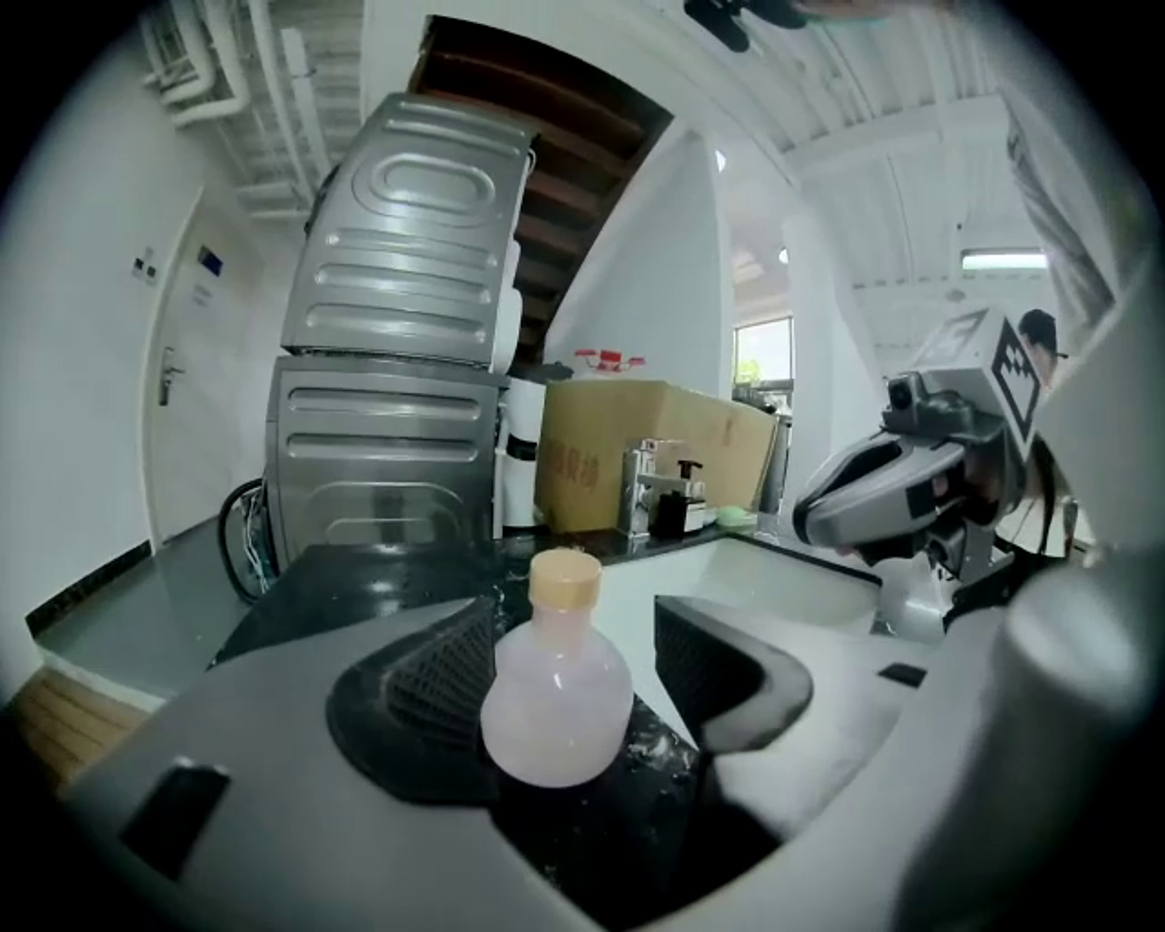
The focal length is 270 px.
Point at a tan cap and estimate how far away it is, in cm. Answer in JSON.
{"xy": [565, 579], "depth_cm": 11.3}
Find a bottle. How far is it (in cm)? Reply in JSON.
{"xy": [554, 701], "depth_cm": 11.0}
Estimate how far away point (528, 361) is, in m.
2.33
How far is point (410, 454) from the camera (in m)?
0.53
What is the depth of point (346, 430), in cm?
45.5
